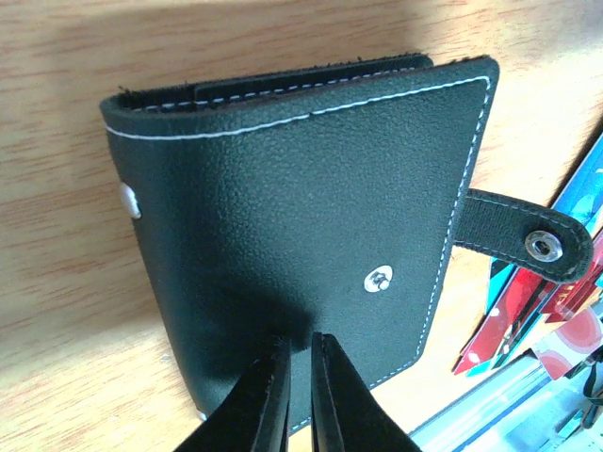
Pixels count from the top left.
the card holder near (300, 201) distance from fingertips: 5 centimeters.
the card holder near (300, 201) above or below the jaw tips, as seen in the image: Above.
